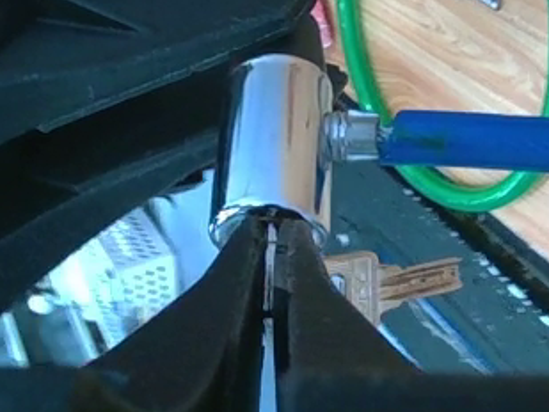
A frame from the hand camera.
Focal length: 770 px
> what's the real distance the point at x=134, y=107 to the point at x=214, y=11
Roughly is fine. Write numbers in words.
two inches
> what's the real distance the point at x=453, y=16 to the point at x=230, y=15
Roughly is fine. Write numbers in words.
nine inches
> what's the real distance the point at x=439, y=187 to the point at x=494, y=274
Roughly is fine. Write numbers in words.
two inches
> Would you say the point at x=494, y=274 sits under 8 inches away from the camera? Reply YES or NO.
NO
